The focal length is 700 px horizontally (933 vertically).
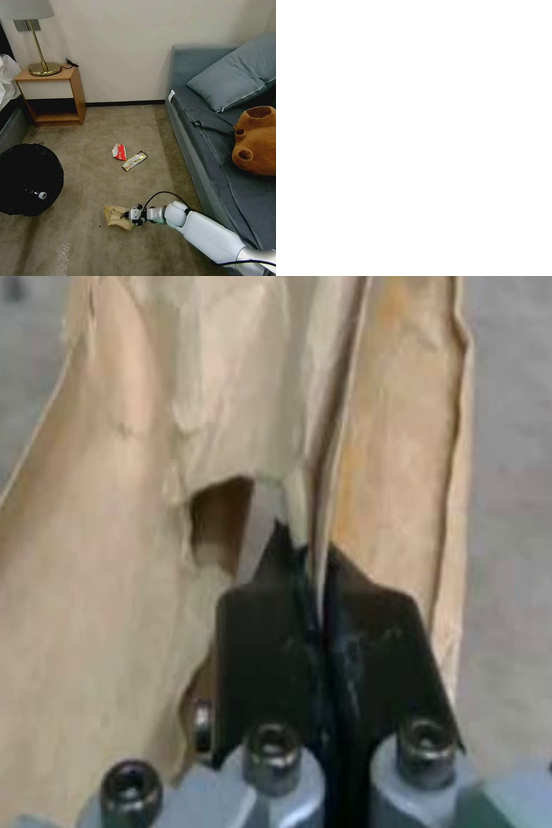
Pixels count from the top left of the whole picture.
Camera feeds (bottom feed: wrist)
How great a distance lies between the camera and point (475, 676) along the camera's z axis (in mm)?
312

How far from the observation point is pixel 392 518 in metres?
0.16

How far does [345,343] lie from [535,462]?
26.0 centimetres

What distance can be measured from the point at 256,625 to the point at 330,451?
3.9cm

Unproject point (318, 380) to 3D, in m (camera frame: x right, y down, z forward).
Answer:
(0.009, -0.027, 0.148)

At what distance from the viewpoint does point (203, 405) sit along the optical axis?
15.9 cm

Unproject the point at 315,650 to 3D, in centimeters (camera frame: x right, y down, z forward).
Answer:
(0.6, 1.2, 11.4)

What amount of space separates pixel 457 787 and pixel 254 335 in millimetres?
96

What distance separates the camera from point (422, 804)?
9.0 centimetres

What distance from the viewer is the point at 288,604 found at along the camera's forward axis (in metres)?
0.12

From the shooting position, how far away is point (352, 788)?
10.0 centimetres

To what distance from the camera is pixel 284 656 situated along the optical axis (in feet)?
0.37

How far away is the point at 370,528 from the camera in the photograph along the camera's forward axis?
0.16 metres
